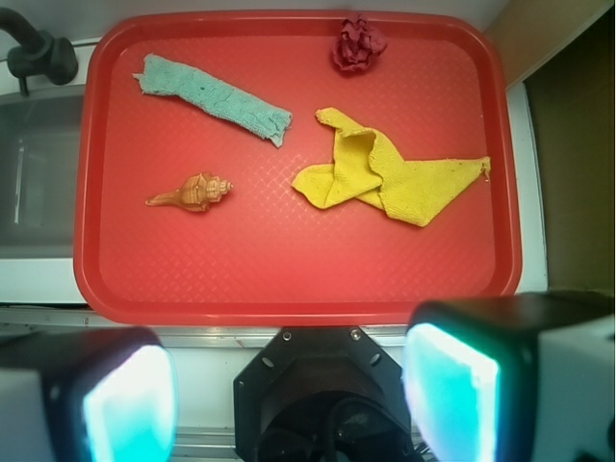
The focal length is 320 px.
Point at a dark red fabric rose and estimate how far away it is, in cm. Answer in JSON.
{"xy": [358, 43], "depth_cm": 30.8}
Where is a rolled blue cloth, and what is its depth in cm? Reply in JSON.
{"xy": [212, 95], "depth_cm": 30.0}
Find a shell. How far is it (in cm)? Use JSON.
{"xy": [195, 193], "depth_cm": 27.8}
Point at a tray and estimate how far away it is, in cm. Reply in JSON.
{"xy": [288, 273], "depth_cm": 29.5}
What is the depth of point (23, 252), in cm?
30.0
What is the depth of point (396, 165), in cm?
28.5
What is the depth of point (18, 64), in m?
0.28
